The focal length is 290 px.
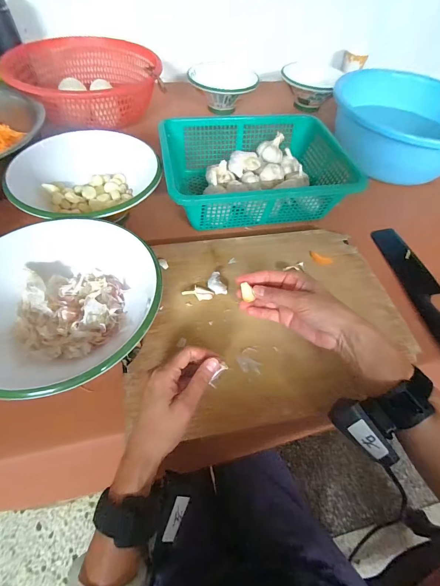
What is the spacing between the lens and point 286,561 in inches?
14.94

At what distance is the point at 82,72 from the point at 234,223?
1.985 ft

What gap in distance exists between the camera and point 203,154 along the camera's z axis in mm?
614

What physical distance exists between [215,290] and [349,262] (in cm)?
23.0

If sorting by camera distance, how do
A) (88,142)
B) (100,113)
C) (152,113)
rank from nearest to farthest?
(88,142), (100,113), (152,113)

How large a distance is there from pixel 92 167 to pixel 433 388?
24.12 inches

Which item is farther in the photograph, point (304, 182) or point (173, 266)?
point (304, 182)

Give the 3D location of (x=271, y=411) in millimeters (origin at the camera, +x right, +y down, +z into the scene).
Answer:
(61, 143, 347)

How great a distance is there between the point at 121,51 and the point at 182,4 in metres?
0.812

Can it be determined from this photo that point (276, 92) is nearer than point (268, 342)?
No

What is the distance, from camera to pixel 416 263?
0.502 meters

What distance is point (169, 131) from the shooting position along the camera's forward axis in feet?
1.796

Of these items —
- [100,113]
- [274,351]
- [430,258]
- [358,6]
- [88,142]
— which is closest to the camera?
[274,351]

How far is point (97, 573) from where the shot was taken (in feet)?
0.808

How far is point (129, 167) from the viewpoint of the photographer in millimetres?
570

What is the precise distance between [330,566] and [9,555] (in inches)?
38.29

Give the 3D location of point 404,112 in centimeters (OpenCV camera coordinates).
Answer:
(39.8, -38.9, 62.4)

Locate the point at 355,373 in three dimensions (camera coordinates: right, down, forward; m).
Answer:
(0.146, 0.087, 0.311)

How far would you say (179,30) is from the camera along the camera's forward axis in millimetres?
1274

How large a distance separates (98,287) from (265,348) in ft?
0.808

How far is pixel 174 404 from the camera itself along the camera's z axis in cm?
28.4

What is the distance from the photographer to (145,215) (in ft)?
2.012

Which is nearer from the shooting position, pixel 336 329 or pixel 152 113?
pixel 336 329
